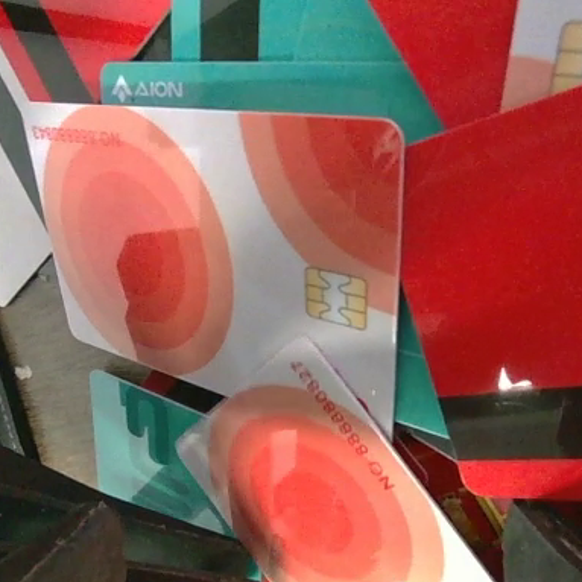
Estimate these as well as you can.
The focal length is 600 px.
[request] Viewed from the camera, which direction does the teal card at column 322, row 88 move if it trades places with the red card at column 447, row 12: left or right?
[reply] Right
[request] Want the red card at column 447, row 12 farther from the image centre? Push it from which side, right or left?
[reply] Left
